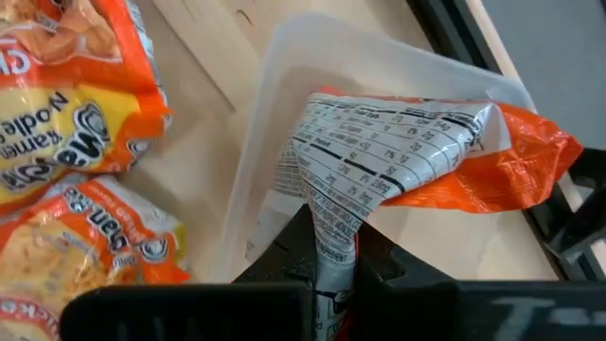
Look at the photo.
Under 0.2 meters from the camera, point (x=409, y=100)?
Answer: Yes.
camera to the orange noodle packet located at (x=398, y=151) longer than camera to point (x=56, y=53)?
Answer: No.
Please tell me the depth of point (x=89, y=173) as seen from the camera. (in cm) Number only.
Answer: 16.4
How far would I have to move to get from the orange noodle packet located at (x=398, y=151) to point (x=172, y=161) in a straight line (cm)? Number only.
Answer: 15.4
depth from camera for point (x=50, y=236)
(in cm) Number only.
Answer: 13.9
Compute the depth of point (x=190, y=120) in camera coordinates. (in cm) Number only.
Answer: 19.0
